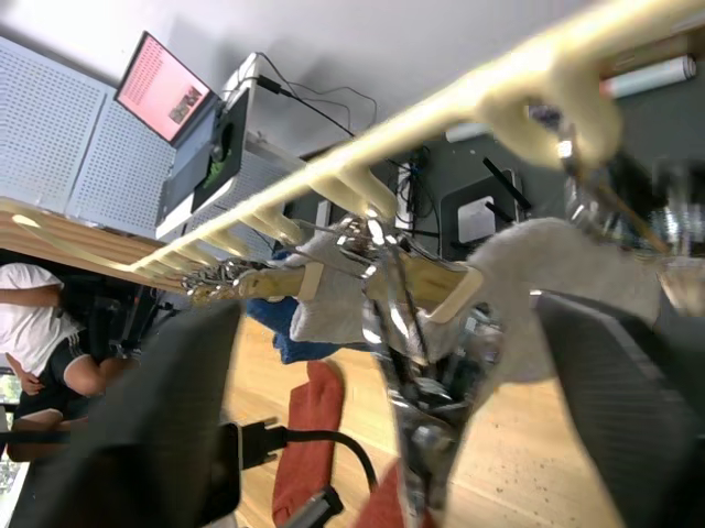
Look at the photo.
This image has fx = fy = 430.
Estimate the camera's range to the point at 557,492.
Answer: I'd estimate 11.7 inches.
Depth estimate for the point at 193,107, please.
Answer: Its depth is about 48.6 inches.
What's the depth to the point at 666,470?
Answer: I'd say 2.5 inches.
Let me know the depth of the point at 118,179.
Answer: The depth is 59.7 inches.
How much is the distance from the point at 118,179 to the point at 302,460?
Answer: Around 55.0 inches.
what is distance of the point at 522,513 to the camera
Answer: 12.2 inches or so.
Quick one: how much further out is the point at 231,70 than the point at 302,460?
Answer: It's 33.7 inches farther away.
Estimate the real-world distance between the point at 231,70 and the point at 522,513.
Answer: I'd say 54.0 inches.
